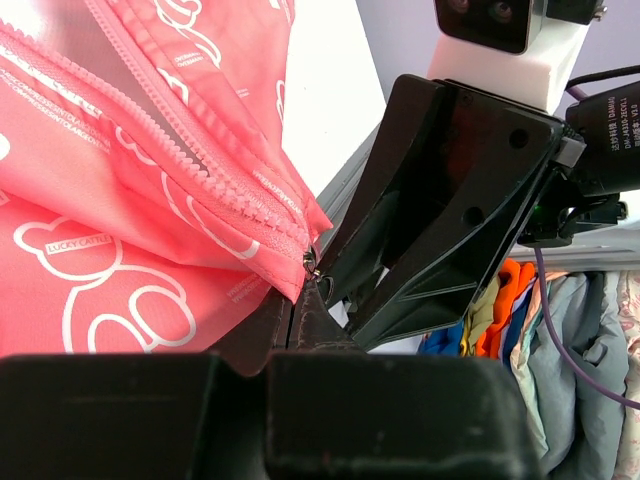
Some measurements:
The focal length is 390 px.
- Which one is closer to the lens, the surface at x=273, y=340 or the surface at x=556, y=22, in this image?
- The surface at x=273, y=340
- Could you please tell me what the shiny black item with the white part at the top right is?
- It appears to be a robotic gripper or arm with black jaws and a white section.
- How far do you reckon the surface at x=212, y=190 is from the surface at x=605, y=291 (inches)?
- 26.8 inches
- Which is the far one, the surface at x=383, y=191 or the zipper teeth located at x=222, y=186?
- The surface at x=383, y=191
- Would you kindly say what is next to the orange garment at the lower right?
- Other garments or fabrics in various colours, including grey and blue, are next to it.
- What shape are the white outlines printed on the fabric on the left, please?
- They are rounded, cartoon animal-like shapes with curved lines.
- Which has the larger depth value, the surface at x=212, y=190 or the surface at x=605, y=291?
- The surface at x=605, y=291
